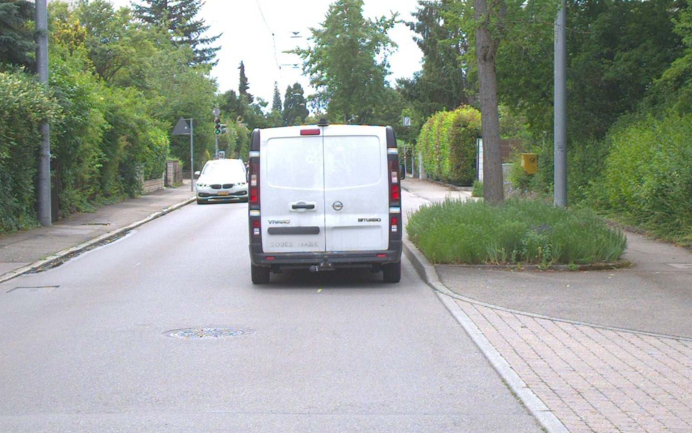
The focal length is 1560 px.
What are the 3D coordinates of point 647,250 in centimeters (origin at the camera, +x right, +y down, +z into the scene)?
(479, 53, 2482)

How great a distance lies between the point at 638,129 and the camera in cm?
3517

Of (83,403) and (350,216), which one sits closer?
(83,403)

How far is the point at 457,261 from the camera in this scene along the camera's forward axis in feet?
65.2

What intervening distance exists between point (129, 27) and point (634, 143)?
45209 mm

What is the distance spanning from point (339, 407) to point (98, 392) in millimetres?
1744

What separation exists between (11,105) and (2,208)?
215cm

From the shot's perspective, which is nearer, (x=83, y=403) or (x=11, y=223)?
(x=83, y=403)

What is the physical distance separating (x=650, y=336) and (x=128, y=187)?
3590 cm

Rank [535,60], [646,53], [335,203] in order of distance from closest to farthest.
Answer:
[335,203] → [646,53] → [535,60]

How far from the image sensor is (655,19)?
134 feet

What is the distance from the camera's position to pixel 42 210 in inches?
1353

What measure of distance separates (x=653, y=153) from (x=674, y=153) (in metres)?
0.47

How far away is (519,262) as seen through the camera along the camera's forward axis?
1980 cm

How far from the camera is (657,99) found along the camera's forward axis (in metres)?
36.6

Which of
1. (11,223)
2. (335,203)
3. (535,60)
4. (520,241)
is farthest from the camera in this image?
(535,60)

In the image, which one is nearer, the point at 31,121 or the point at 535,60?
the point at 31,121

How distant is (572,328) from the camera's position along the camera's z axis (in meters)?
14.8

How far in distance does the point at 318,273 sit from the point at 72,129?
2081 centimetres

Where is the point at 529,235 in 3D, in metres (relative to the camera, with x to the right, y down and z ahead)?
(2.34, 0.24, 19.90)

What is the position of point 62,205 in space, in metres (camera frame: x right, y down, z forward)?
(-6.32, -0.25, 34.70)

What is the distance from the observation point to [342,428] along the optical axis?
921cm

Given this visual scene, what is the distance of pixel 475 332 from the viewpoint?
14.1 m
